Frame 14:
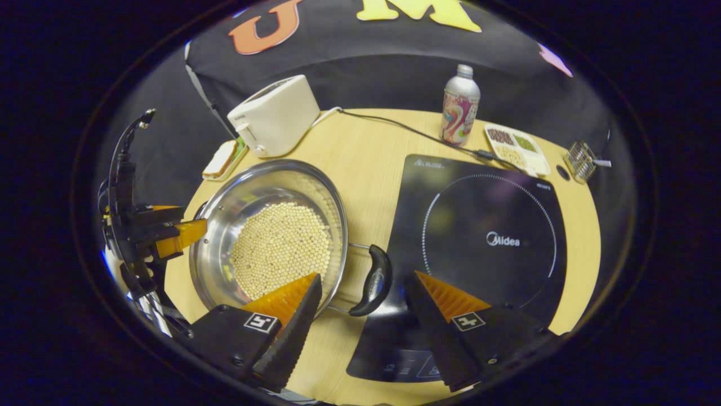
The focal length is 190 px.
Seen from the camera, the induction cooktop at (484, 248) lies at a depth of 16.5 centimetres.
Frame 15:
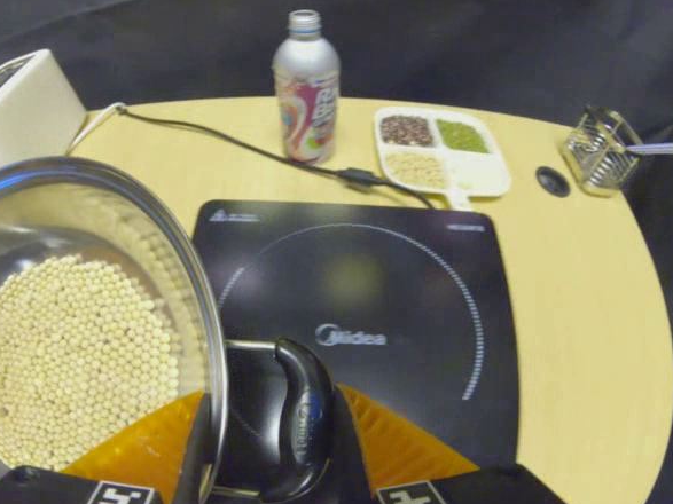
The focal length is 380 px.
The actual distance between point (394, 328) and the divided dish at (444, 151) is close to 27.5 centimetres.
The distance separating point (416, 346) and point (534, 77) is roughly 61.2 centimetres.
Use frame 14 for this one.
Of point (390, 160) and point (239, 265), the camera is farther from point (390, 160).
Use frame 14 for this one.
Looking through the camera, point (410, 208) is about 21.4 centimetres away.
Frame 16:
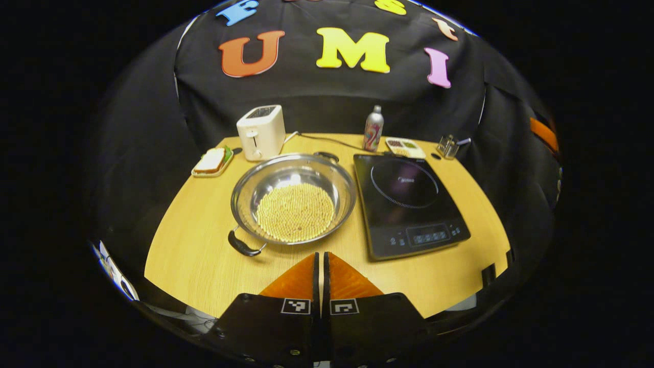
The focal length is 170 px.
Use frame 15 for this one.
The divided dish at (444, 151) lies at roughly 43.0 centimetres from the camera.
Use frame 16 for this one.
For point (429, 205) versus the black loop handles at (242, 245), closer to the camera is the black loop handles at (242, 245).
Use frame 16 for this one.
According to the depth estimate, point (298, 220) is 33.7 centimetres from the camera.
